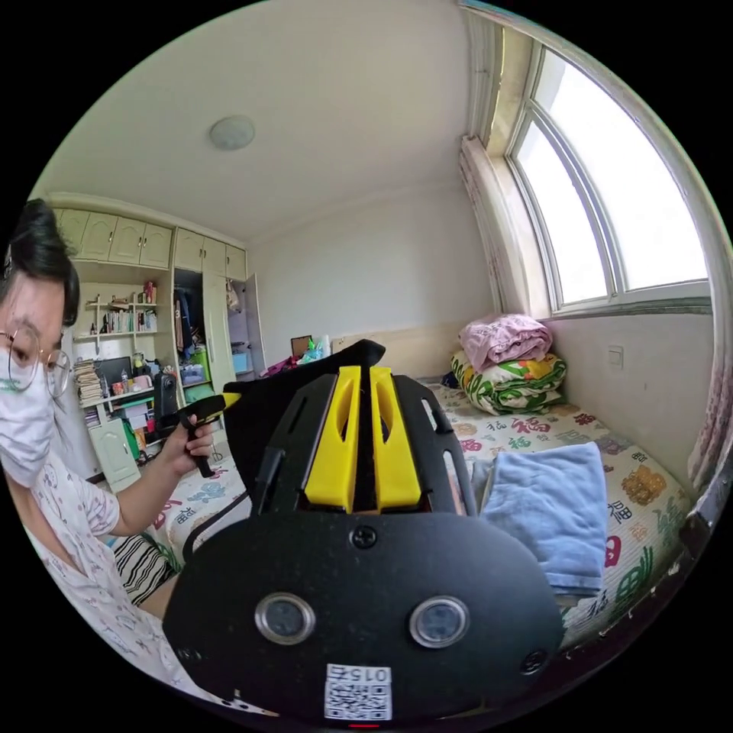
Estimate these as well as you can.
1. Along the viewing direction, how far away is the surface at [356, 297], in m? Use a full sentence.
The camera is separated from the surface at [356, 297] by 2.63 meters.
2. I need to know which is nearer the camera, the surface at [433, 250] or the surface at [257, 293]. Use a full sentence.
From the camera's viewpoint, the closer of the surface at [433, 250] and the surface at [257, 293] is the surface at [433, 250].
3. I'd like the distance from the camera to the surface at [346, 258]. [m] Use a full sentence.
The range from the camera to the surface at [346, 258] is 2.59 meters.
4. Which is closer: the surface at [293, 505], the surface at [456, 419]? Use a full sentence.
Checking the surface at [293, 505] against the surface at [456, 419], the one with less depth is the surface at [293, 505].
5. What distance separates the surface at [275, 351] from the camera, in m? Use a full sentence.
The estimated depth of the surface at [275, 351] from the camera is 3.09 meters.
6. Please estimate how far the surface at [257, 293] lies from the surface at [356, 297]. [m] Use a full sentence.
Measured point to point, the surface at [257, 293] and the surface at [356, 297] are 1.70 meters apart.
7. Next, the distance between the surface at [346, 258] and the surface at [293, 505]. [m] Use a full sentence.
The Euclidean distance from the surface at [346, 258] to the surface at [293, 505] measures 2.98 meters.
